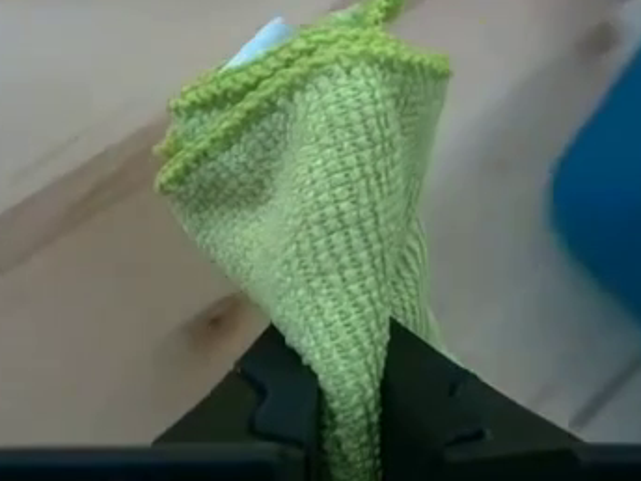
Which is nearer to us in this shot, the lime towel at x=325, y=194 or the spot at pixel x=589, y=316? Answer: The closer one is the lime towel at x=325, y=194.
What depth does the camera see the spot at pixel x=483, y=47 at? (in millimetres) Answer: I'd estimate 168 millimetres.
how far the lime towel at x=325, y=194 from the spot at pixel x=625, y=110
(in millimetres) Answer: Looks like 103 millimetres.
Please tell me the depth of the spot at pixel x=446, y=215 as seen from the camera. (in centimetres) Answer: The depth is 16 centimetres.
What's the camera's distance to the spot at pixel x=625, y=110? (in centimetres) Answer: It's 15 centimetres away.
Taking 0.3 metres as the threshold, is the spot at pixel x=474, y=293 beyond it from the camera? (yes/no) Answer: No
